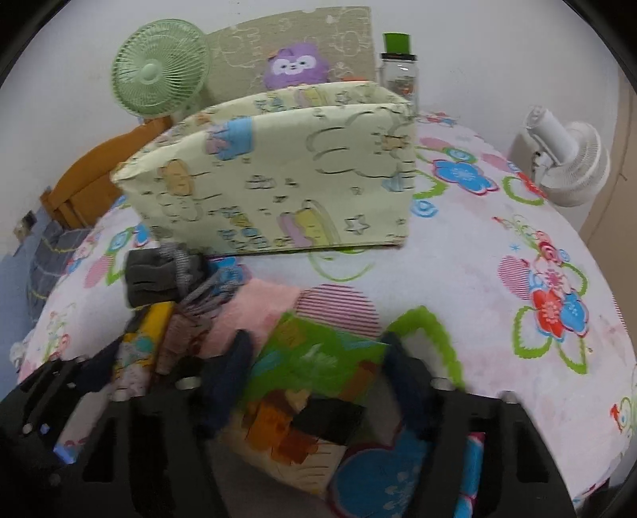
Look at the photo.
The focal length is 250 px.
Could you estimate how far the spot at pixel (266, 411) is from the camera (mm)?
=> 92 millimeters.
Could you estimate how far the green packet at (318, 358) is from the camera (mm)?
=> 102 millimeters.
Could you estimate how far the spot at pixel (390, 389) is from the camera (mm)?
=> 107 millimeters.
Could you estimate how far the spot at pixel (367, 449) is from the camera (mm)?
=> 89 millimeters.
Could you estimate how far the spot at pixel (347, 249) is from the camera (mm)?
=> 172 millimeters.
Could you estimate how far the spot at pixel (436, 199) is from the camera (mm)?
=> 201 millimeters.
